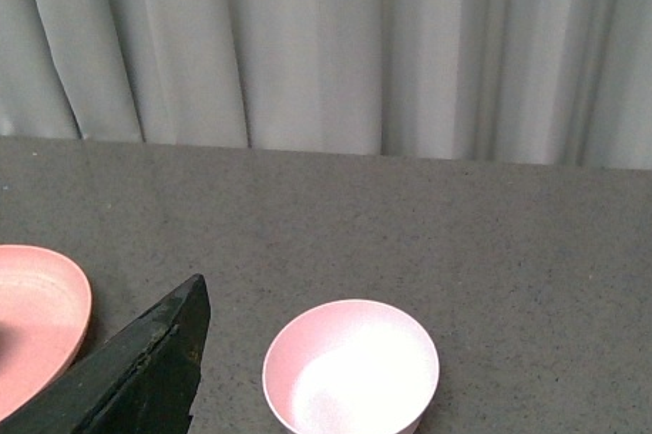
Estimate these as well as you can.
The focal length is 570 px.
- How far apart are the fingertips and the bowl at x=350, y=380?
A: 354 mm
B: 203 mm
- A
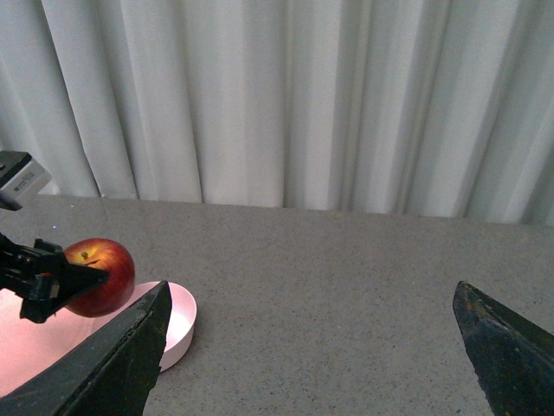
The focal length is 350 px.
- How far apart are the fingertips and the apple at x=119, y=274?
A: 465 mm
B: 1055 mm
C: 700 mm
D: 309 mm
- D
